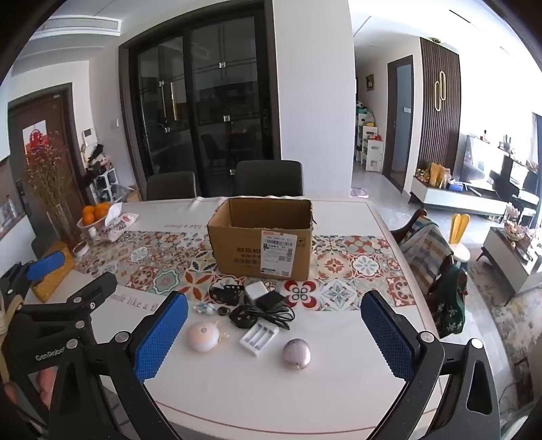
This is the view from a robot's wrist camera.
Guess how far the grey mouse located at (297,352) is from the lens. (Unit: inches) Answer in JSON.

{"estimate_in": 12.8}

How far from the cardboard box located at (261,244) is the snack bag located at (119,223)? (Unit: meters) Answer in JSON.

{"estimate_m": 0.705}

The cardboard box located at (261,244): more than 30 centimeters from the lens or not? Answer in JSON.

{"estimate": true}

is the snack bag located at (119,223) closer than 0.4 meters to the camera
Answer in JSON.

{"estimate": false}

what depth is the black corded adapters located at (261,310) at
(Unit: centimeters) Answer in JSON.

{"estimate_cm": 42.3}

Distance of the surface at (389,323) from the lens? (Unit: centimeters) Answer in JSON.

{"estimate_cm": 7.7}

